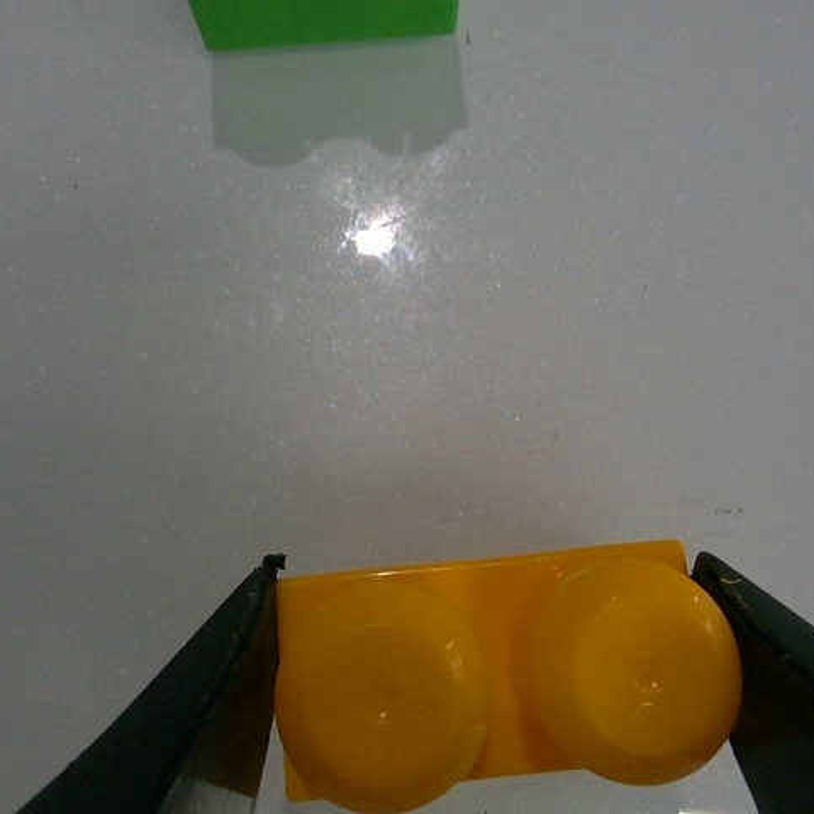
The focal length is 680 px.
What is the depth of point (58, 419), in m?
0.149
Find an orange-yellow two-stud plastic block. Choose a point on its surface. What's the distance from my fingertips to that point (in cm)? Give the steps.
Where the fingertips would meet: at (465, 559), depth ≈ 10.2 cm
Orange-yellow two-stud plastic block: at (429, 677), depth ≈ 8.1 cm
Forward = object depth − fingertip depth = 8.1 − 10.2 = -2.1 cm
Right of the fingertips ≈ -0.6 cm
Down from the fingertips ≈ 1.0 cm
Total distance = √(forward² + right² + down²) = √((-2.1)² + (-0.6)² + 1.0²) = 2.4 cm
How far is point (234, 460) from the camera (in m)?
0.147
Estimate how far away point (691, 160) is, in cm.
16.7
